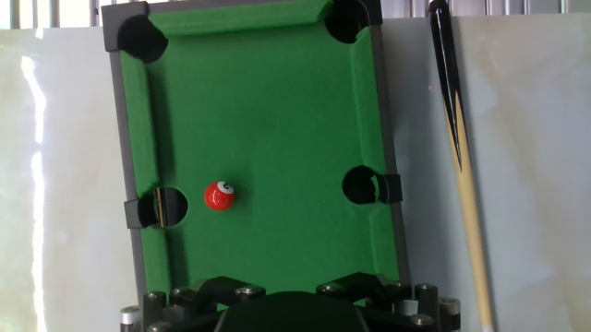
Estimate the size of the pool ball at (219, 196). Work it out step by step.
True size ≈ 2.4 cm
Edge pixels: (205, 196), (234, 196)
Size in pixels = 234 - 205 = 29 px
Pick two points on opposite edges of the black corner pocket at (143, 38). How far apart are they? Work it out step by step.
True size ≈ 3.2 cm
Edge pixels: (127, 52), (155, 28)
Size in pixels = √((155 - 127)² + (52 - 28)²) = 37 px
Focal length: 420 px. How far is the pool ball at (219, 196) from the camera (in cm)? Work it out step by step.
Depth = focal length · true size / size in pixels = 420 · 2.4 / 29 = 34.8 cm
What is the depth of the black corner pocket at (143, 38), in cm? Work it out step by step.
Depth = focal length · true size / size in pixels = 420 · 3.2 / 37 = 36.3 cm
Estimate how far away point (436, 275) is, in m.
0.425
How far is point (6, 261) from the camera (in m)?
0.414
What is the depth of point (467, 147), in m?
0.412
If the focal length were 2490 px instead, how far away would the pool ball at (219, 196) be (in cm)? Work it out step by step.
Depth = focal length · true size / size in pixels = 2490 · 2.4 / 29 = 206.1 cm
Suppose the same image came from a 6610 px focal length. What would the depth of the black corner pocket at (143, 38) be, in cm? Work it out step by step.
Depth = focal length · true size / size in pixels = 6610 · 3.2 / 37 = 571.7 cm
